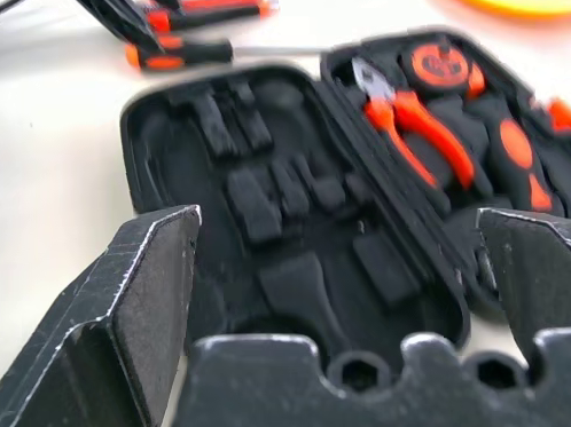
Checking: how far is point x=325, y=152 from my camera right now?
It's roughly 30.1 cm from the lens.
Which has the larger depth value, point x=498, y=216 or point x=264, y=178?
Probably point x=264, y=178.
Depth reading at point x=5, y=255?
Depth: 27.8 cm.
